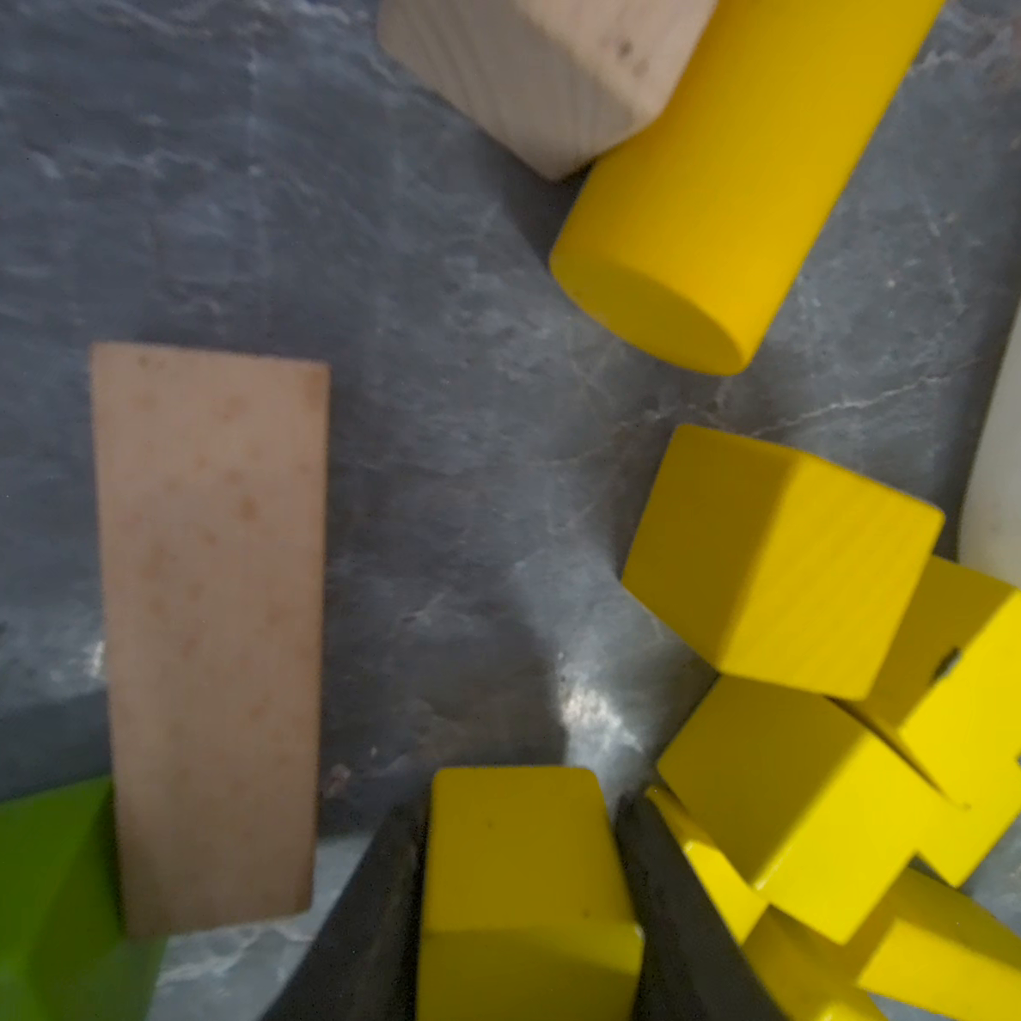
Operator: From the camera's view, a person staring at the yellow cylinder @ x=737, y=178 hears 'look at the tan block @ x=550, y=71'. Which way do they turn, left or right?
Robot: left
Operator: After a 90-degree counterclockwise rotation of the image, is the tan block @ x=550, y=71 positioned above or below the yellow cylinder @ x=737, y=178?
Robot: below
